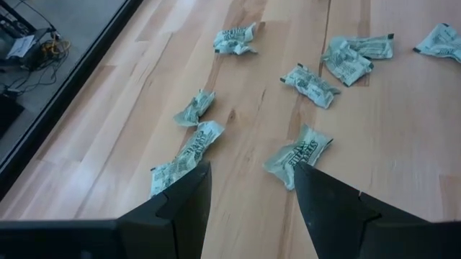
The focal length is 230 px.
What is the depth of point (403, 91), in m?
0.203
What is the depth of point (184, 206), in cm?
6.6
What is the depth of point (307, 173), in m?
0.092
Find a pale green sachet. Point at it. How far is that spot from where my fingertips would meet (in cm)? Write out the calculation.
Where the fingertips would meet: at (254, 172), depth: about 11.0 cm
Pale green sachet: at (305, 150), depth: about 19.5 cm
Ahead = object depth - fingertip depth = 19.5 - 11.0 = 8.5 cm
Right of the fingertips: about 5.1 cm
Down from the fingertips: about -0.3 cm
Straight-line distance = sqrt(ahead^2 + right^2 + down^2) = sqrt(8.5^2 + 5.1^2 + (-0.3)^2) = 9.9 cm
